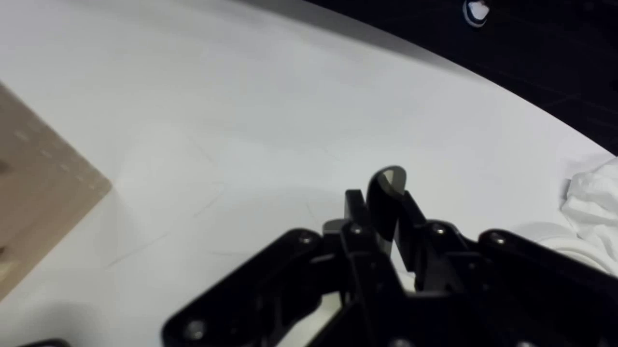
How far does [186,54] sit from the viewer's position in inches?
9.80

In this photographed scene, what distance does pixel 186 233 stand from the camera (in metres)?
0.218

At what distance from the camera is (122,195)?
0.214m

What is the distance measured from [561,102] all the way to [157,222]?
1.716 m

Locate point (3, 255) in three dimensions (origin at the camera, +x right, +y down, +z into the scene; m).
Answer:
(-0.137, 0.036, 0.158)

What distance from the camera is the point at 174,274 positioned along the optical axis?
21.0 centimetres

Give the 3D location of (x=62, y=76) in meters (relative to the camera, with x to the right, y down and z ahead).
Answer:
(-0.156, -0.062, 0.222)

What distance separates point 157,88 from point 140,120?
2.5cm

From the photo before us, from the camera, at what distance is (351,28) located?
296 mm

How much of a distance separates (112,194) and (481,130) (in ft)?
0.941

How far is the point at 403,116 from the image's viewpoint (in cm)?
28.8

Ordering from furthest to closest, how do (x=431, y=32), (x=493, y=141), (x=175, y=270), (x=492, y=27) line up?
1. (x=492, y=27)
2. (x=431, y=32)
3. (x=493, y=141)
4. (x=175, y=270)

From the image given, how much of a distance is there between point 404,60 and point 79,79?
0.242 m

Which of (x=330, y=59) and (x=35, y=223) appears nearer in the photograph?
(x=35, y=223)

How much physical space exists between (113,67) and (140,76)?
17 mm

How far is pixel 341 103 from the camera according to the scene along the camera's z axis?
10.81 inches

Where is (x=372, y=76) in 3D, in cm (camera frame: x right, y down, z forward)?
(4.9, -8.0, 28.9)

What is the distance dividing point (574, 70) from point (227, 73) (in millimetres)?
1798

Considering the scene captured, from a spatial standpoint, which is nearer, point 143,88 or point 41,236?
point 41,236

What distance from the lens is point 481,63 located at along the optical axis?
139.4 cm

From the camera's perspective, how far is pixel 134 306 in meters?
0.200

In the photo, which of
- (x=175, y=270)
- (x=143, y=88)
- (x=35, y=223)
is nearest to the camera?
(x=35, y=223)
